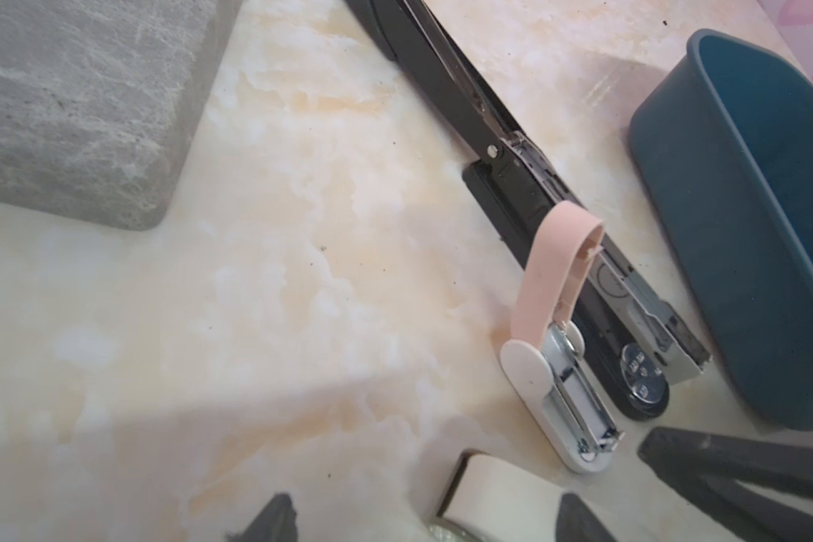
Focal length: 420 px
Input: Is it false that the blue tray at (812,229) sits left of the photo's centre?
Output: yes
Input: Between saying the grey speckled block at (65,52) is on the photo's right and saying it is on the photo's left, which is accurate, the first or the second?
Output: the second
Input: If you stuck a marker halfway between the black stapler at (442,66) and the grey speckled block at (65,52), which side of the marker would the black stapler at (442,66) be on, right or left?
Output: right
